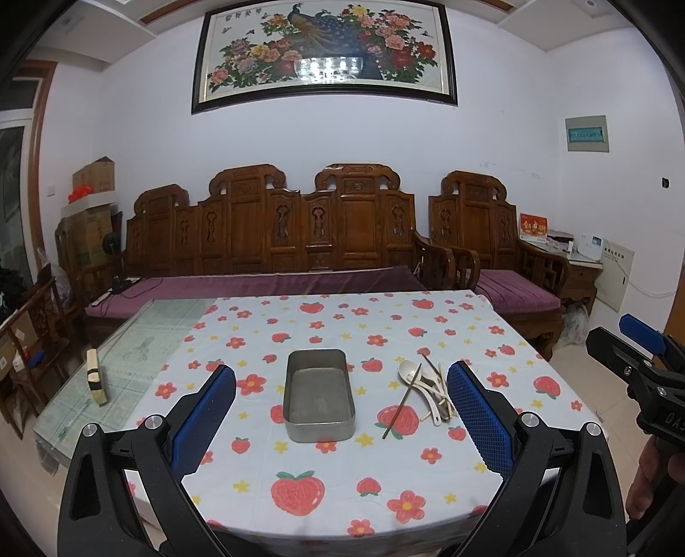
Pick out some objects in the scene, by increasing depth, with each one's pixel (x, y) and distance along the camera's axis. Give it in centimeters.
1. gray metal tray: [318, 405], 47.8 cm
2. white spoon: [407, 369], 54.6 cm
3. purple seat cushion: [125, 305], 108.9 cm
4. purple seat cushion: [509, 292], 116.0 cm
5. wooden sofa: [357, 217], 155.2 cm
6. wooden armchair: [472, 217], 155.7 cm

